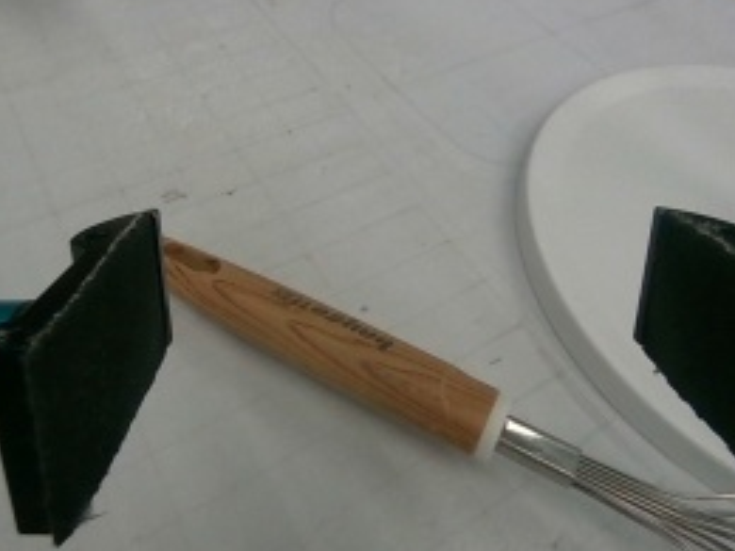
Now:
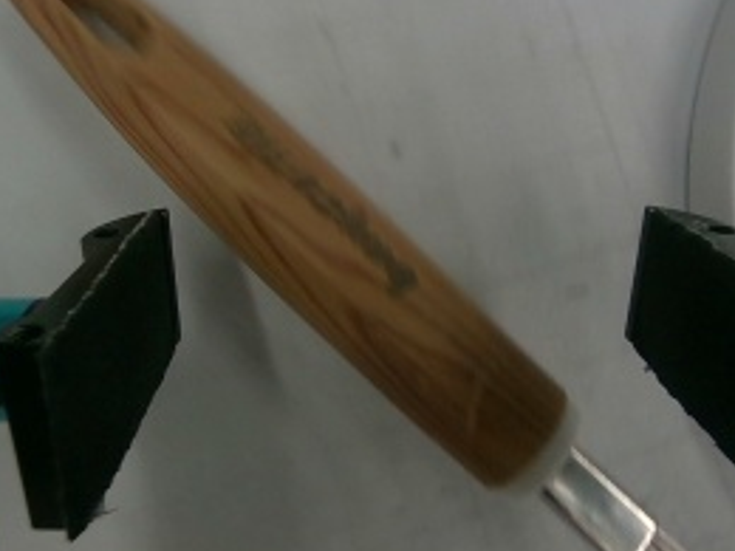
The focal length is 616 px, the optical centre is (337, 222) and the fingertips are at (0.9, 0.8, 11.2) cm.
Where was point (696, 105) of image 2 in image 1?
[525, 261]
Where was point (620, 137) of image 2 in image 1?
[488, 276]
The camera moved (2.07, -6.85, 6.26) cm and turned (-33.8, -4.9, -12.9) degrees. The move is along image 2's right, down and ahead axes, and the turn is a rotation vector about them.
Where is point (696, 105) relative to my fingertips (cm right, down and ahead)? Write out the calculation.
Same point in image 1: (525, 261)
Lens distortion: small
Without the rotation = (525, 261) rotated by (33.8, 4.9, 12.9) degrees = (645, -78)
Disparity in y = -78 - 105 = -183 px
Pixels from centre = -78 - 222 = -300 px
Depth = (focal length · move down - pixels from centre · move ahead) / disparity = (616 · (-6.85) - (-300) · 6.26) / (-183) = (-4219.6 - (-1878)) / (-183) = -2341.6 / (-183) = 12.8 cm
Right of the camera = (x - centre x) · depth / focal length = (696 - 337) · 12.8 / 616 = 7.5 cm
Down from the camera = (y - centre y) · depth / focal length = (105 - 222) · 12.8 / 616 = -2.4 cm
Offset = (right, down, depth) - fingertips = (7.5, -2.4, 12.8) - (0.9, 0.8, 11.2) = (6.6, -3.2, 1.6) cm
Is that point where the fingertips would close? no
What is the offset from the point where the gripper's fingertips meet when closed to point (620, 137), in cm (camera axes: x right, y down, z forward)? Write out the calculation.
Same point in image 1: (488, 276)
Lens distortion: small
Without the rotation = (488, 276) rotated by (33.8, 4.9, 12.9) degrees = (595, -69)
Disparity in y = -69 - 137 = -206 px
Pixels from centre = -69 - 222 = -291 px
Depth = (focal length · move down - pixels from centre · move ahead) / disparity = (616 · (-6.85) - (-291) · 6.26) / (-206) = (-4219.6 - (-1821.66)) / (-206) = -2397.94 / (-206) = 11.6 cm
Right of the camera = (x - centre x) · depth / focal length = (620 - 337) · 11.6 / 616 = 5.3 cm
Down from the camera = (y - centre y) · depth / focal length = (137 - 222) · 11.6 / 616 = -1.6 cm
Offset = (right, down, depth) - fingertips = (5.3, -1.6, 11.6) - (0.9, 0.8, 11.2) = (4.4, -2.4, 0.4) cm
Is that point where the fingertips would close? no
